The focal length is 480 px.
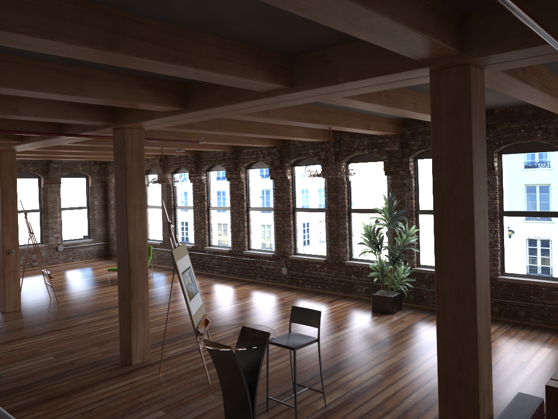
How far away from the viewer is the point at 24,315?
8975 mm

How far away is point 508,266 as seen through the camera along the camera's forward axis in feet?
25.7

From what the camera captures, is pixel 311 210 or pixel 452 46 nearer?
pixel 452 46

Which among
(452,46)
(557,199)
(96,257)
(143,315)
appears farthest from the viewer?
(96,257)

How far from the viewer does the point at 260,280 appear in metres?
11.3

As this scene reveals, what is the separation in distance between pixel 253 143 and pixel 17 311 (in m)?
5.62

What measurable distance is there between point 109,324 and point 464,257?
6610 millimetres

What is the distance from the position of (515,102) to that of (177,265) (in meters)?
5.37

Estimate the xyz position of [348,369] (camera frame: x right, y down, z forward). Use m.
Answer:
(0.85, 2.23, 5.91)

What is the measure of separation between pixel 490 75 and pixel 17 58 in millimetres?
3813

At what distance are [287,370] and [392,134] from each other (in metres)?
4.65

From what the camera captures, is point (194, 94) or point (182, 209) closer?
point (194, 94)

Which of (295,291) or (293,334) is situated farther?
(295,291)

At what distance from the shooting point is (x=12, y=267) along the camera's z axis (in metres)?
9.26

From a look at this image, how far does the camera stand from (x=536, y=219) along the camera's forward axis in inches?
297

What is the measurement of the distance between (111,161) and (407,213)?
10374mm

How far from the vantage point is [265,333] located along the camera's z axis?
4473mm

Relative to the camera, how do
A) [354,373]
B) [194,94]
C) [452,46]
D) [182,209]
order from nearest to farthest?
[452,46]
[194,94]
[354,373]
[182,209]

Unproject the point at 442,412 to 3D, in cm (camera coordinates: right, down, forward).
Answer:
(118, 163, 349)

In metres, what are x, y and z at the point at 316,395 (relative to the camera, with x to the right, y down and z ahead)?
(0.40, 2.25, 5.23)

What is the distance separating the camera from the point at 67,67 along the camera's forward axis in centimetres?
418

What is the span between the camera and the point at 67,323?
831 cm

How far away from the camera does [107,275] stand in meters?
12.8
